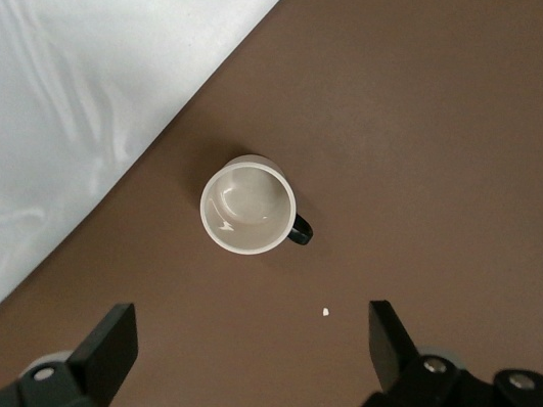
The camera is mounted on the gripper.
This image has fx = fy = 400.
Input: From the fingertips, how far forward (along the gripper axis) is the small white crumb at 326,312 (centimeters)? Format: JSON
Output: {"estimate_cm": 32.4}
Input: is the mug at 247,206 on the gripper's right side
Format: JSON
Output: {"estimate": false}
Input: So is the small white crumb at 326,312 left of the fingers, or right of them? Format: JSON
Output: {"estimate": "right"}
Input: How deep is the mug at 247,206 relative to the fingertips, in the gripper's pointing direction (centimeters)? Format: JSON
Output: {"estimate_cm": 31.6}
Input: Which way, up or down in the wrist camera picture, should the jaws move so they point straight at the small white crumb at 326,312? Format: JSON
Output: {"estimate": "down"}
